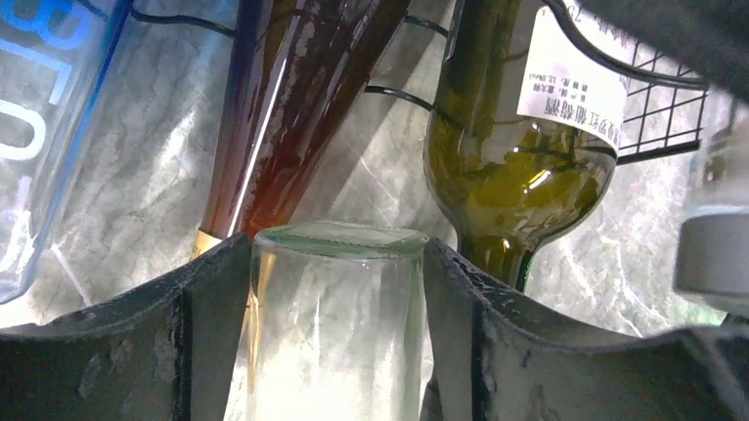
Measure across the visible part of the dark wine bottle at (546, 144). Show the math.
Real size ≈ 6.9 cm
Opposite edges: (430, 117), (615, 160)
Size in the image = √((615 − 430)² + (160 − 117)²) = 190 px
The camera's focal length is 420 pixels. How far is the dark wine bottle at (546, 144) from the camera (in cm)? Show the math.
Depth = focal length × real size / size in the image = 420 × 6.9 / 190 = 15.3 cm
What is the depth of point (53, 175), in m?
0.188
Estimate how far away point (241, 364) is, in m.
0.196
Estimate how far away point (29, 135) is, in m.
0.186
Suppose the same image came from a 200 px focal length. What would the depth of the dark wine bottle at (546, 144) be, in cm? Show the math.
Depth = focal length × real size / size in the image = 200 × 6.9 / 190 = 7.3 cm
